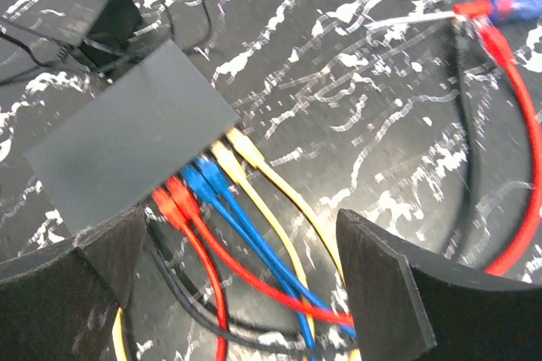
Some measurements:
[INFO] the screwdriver horizontal side vs hand: right
[INFO] jaw tips to the screwdriver forward along the gripper's axis (cm): 18.7
